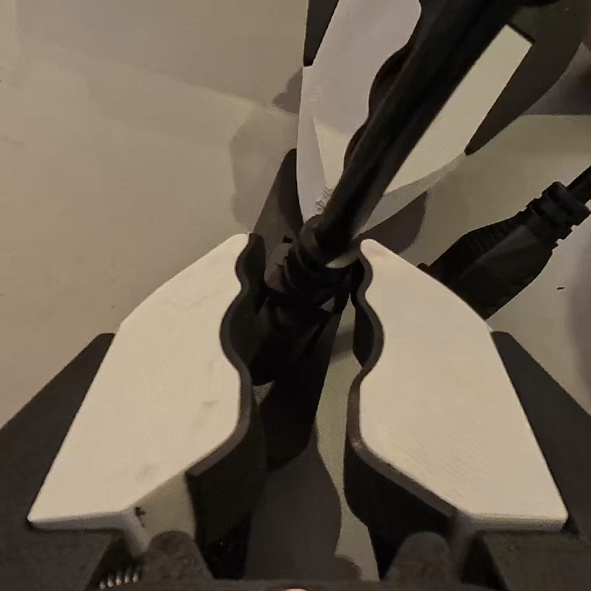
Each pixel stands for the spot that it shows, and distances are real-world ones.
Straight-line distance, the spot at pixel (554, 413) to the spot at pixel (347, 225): 0.05 m.
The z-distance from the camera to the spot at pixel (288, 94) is 0.24 m.
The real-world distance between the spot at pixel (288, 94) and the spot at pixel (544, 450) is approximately 0.21 m.
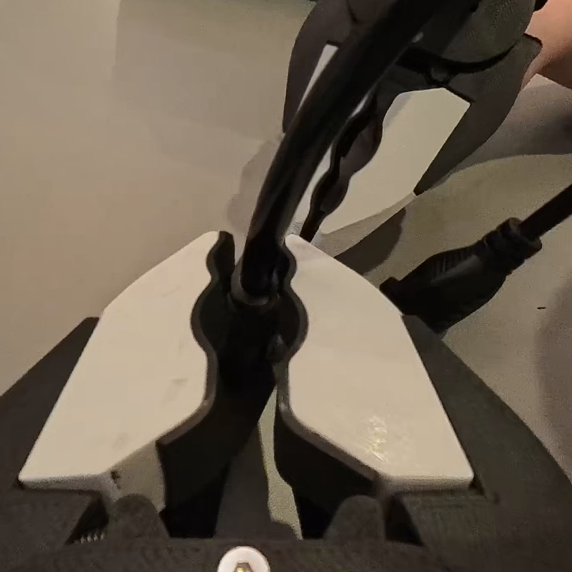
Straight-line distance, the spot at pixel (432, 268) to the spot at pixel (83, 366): 0.16 m.
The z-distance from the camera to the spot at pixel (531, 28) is 0.24 m.
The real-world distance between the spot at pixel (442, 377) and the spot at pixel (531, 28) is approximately 0.24 m.
